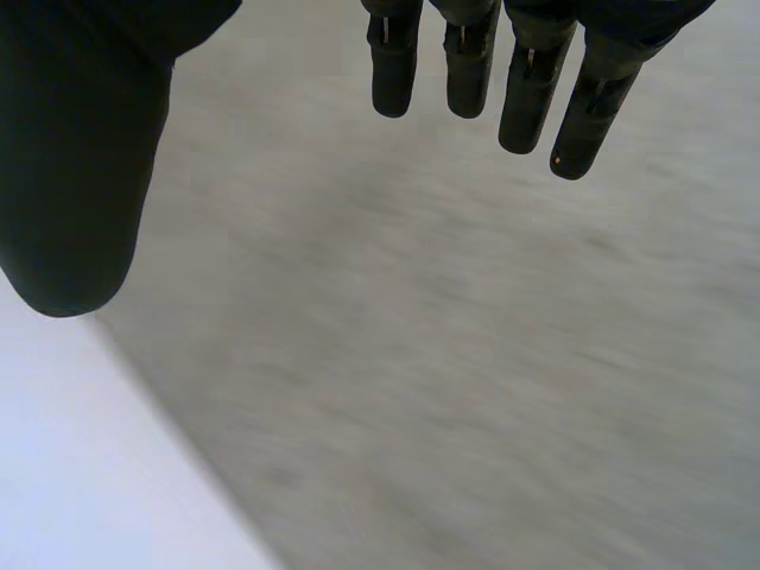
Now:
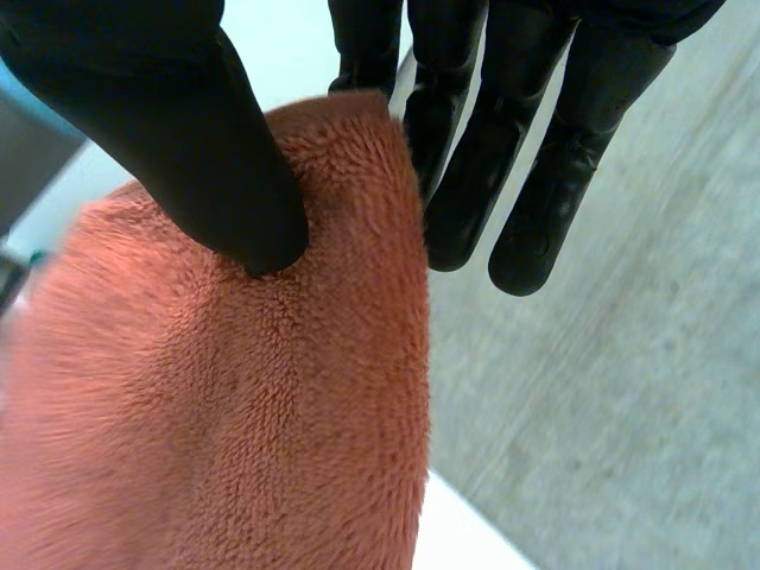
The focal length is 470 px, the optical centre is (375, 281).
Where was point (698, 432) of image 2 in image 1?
[380, 345]
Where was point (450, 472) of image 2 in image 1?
[143, 368]
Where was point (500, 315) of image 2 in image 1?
[238, 213]
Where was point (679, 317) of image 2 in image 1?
[393, 240]
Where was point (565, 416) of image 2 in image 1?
[272, 320]
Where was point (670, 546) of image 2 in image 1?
[329, 447]
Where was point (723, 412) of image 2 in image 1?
[404, 328]
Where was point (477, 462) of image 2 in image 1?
[174, 359]
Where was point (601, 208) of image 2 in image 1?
[357, 130]
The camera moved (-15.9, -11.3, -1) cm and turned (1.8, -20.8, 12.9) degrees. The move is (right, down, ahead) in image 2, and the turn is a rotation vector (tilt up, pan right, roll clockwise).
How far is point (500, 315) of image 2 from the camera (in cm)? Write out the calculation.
Match in image 1: (238, 213)
Lens distortion: small
Corrected for the turn = (238, 213) rotated by (-1.8, 20.8, -12.9) degrees = (402, 243)
Disparity in x = 402 - 500 = -98 px
Pixels from centre = 402 - 375 = 27 px
Depth = (focal length · move right - pixels from centre · move ahead) / disparity = (470 · (-15.9) - 27 · (-1)) / (-98) = (-7473 - (-27)) / (-98) = -7446 / (-98) = 76.0 cm
